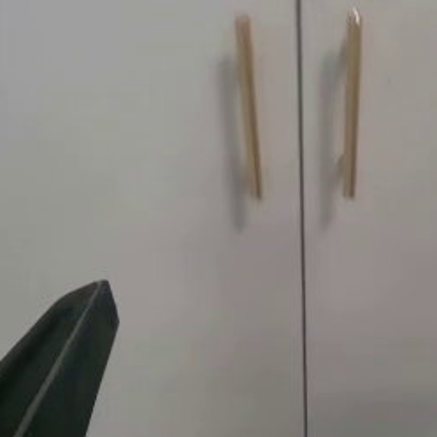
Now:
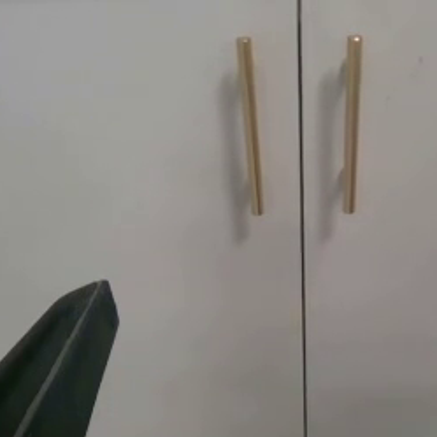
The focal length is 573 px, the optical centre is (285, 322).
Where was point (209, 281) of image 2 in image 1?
[208, 272]
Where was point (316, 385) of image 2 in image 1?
[317, 378]
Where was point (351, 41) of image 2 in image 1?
[351, 21]
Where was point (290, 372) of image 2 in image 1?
[290, 366]
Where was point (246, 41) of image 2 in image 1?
[245, 21]
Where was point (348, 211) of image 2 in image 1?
[348, 199]
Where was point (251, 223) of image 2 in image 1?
[251, 216]
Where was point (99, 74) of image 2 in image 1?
[94, 58]
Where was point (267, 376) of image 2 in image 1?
[267, 369]
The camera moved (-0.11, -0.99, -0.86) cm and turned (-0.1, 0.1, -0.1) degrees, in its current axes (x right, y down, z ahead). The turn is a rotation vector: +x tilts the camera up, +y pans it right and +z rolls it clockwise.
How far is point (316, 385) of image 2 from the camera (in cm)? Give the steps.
In image 1: (317, 378)
Lens distortion: small
With the camera's turn undone = (317, 378) rotated by (0.1, -0.1, 0.1) degrees = (316, 377)
Disparity in y = 377 - 385 = -8 px, too small to triangulate
Estimated depth: about 67.1 cm
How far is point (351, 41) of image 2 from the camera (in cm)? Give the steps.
In image 1: (351, 21)
Lens distortion: small
With the camera's turn undone = (351, 21) rotated by (0.1, -0.1, 0.1) degrees = (351, 20)
Disparity in y = 20 - 41 = -21 px
Pixels from centre = 20 - 322 = -302 px
Depth = (focal length * move down - pixels from centre * move ahead) / disparity = (573 * (-0.99) - (-302) * (-0.86)) / (-21) = (-567.27 - 259.72) / (-21) = -826.99 / (-21) = 39.4 cm
